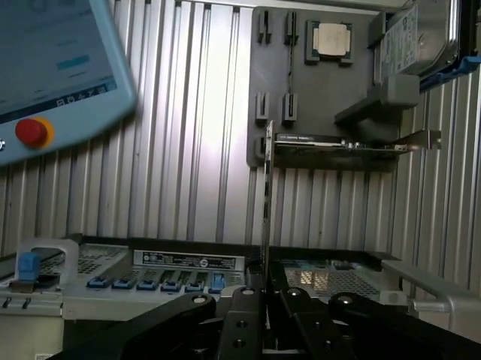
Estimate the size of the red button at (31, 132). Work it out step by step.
Actual size ≈ 3.2 cm
Endpoints: (31, 118), (31, 146)
Apparent size = 146 − 118 = 28 px
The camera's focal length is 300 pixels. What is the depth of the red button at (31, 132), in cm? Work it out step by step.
Distance = focal length × actual size / apparent size = 300 × 3.2 / 28 = 34.3 cm
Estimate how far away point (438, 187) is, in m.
0.414
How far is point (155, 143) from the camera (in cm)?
39.2
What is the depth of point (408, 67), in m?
0.319
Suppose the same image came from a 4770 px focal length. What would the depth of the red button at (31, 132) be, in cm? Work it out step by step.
Distance = focal length × actual size / apparent size = 4770 × 3.2 / 28 = 545.1 cm
